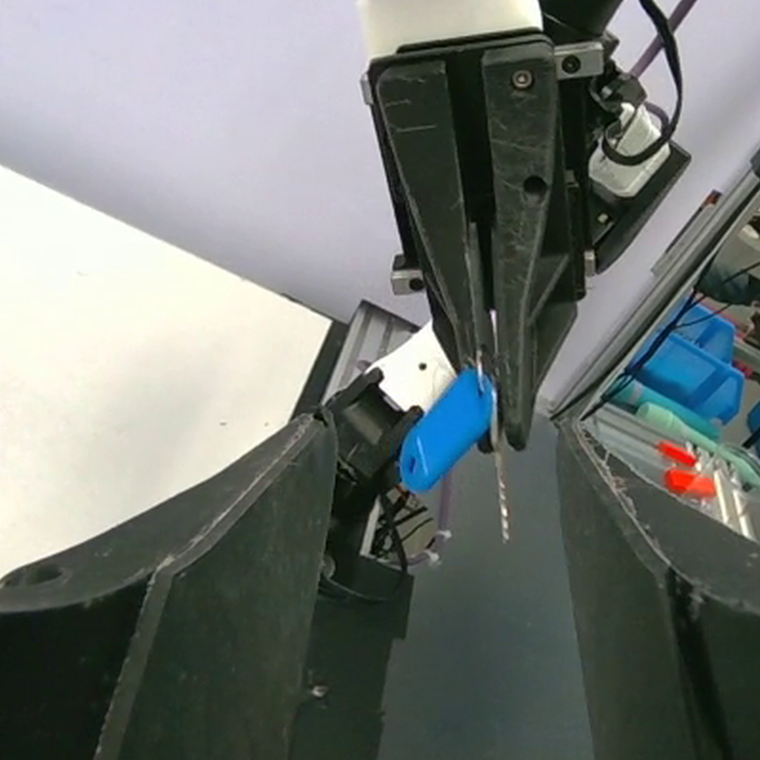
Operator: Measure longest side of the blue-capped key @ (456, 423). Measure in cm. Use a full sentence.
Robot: The longest side of the blue-capped key @ (456, 423) is approximately 4.0cm.
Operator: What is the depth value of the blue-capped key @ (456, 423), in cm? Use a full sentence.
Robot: From where the picture was taken, the blue-capped key @ (456, 423) is about 21.9cm away.
